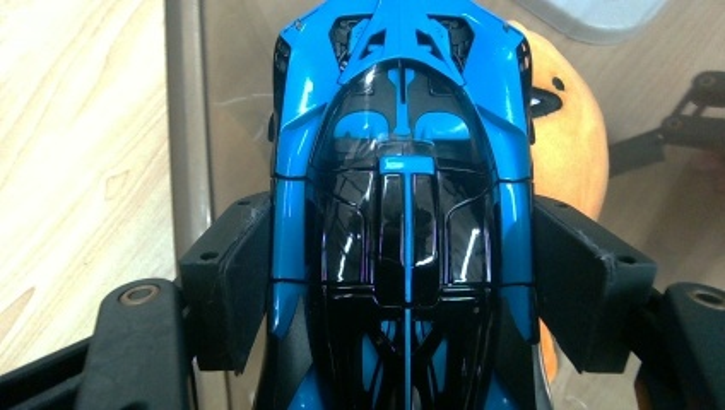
Prompt: Please tell me whether the point at [317, 137] or the point at [48, 381] is farther from the camera.
Response: point at [317, 137]

Prompt: Estimate, in the real 3D scene, the distance from the blue toy car seen at [402, 171] to the point at [380, 185]. [centimetres] Leave out the unit.
Response: 0.6

Prompt: How much distance separates the camera from the blue toy car seen at [402, 171]? [centimetres] Leave out the unit.
Response: 8.1

Prompt: distance camera the point at [412, 310]
[centimetres] Leave out the unit.
Response: 7.8

Prompt: depth from camera for the point at [214, 243]
[centimetres] Leave out the unit.
Response: 7.2

Prompt: For the log: distance between the point at [604, 246] and the point at [48, 381]? [centimetres] Leave out the unit.
Response: 9.6

Prompt: Depth reading at the point at [604, 246]? [centimetres] Leave out the unit.
Response: 6.9

Prompt: The point at [380, 185] closer than 4 cm to the lens?
Response: Nope

